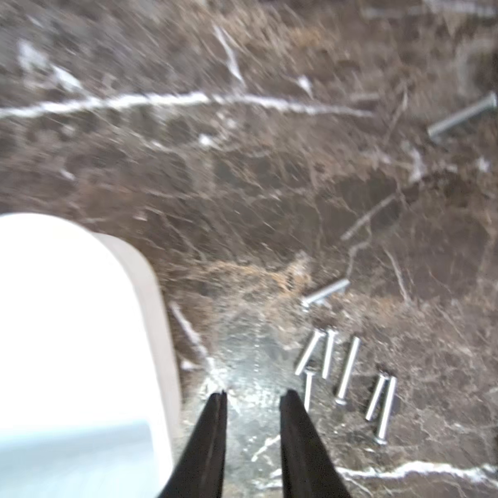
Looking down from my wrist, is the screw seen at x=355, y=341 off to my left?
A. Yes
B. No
B. No
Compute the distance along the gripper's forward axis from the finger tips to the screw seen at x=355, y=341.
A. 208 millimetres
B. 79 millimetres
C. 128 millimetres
B. 79 millimetres
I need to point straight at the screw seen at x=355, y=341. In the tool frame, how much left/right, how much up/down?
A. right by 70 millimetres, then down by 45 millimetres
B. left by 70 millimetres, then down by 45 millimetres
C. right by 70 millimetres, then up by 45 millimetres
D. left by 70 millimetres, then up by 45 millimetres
A. right by 70 millimetres, then down by 45 millimetres
